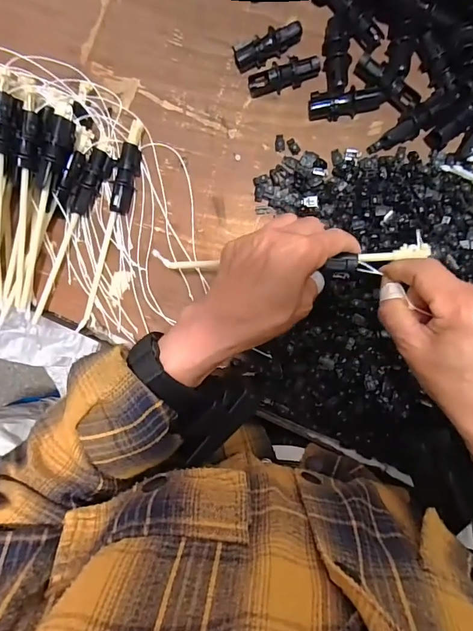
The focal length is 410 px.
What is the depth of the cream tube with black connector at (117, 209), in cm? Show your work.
Edges: (137, 118), (85, 326)
Actual size ≈ 21.1 cm
Size in the image = sqrt((137 - 85)^2 + (326 - 118)^2) = 214 px
Distance = focal length * actual size / size in the image = 410 * 21.1 / 214 = 40.4 cm
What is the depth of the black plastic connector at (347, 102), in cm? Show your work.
Edges: (307, 109), (386, 97)
Actual size ≈ 7.5 cm
Size in the image = sqrt((386 - 307)^2 + (109 - 97)^2) = 80 px
Distance = focal length * actual size / size in the image = 410 * 7.5 / 80 = 38.4 cm
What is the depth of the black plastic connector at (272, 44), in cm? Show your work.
Edges: (235, 64), (301, 26)
Actual size ≈ 7.3 cm
Size in the image = sqrt((301 - 235)^2 + (64 - 26)^2) = 76 px
Distance = focal length * actual size / size in the image = 410 * 7.3 / 76 = 39.4 cm
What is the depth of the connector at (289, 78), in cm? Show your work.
Edges: (248, 87), (320, 63)
Actual size ≈ 7.3 cm
Size in the image = sqrt((320 - 248)^2 + (87 - 63)^2) = 76 px
Distance = focal length * actual size / size in the image = 410 * 7.3 / 76 = 39.4 cm
